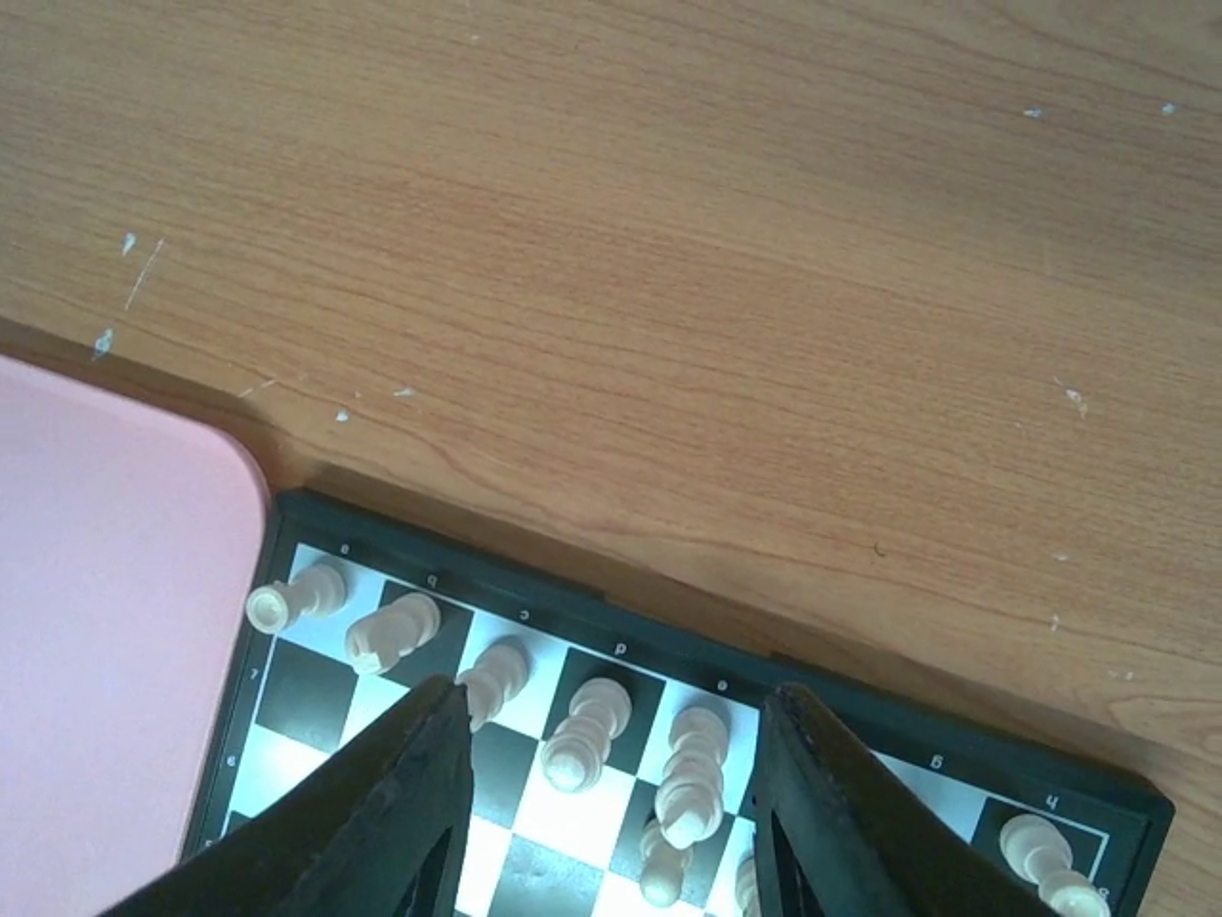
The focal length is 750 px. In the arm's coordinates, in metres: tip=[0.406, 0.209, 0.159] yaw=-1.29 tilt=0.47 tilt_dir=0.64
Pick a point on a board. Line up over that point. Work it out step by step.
Board: at (480, 583)
Going straight down, the gripper lands at: (703, 561)
Offset right in the picture ~ -0.068 m
Offset up in the picture ~ -0.008 m
Picture right, in the arm's axes = (cos(yaw), sin(yaw)) = (cos(-1.29), sin(-1.29)) = (0.277, -0.961)
Picture up, in the arm's axes = (-sin(yaw), cos(yaw)) = (0.961, 0.277)
Move = offset right * picture right + offset up * picture up = -0.068 * (0.277, -0.961) + (-0.008) * (0.961, 0.277) = (-0.027, 0.063) m
Target = tip + move = (0.406, 0.209) + (-0.027, 0.063) = (0.379, 0.272) m
Length of the move = sqrt((-0.027)**2 + 0.063**2) = 0.069 m
Lined up before the move (within 0.02 m)? 0.069 >= 0.02, so no
